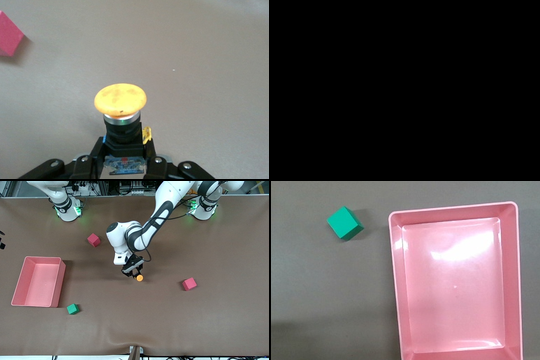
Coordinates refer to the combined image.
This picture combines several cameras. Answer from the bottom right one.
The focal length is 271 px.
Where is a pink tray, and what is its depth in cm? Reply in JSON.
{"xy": [439, 289], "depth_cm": 62.1}
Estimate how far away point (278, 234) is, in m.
0.621
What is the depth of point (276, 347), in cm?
66.1
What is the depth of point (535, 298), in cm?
61.3
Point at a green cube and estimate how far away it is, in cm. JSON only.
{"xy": [344, 223], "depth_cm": 56.4}
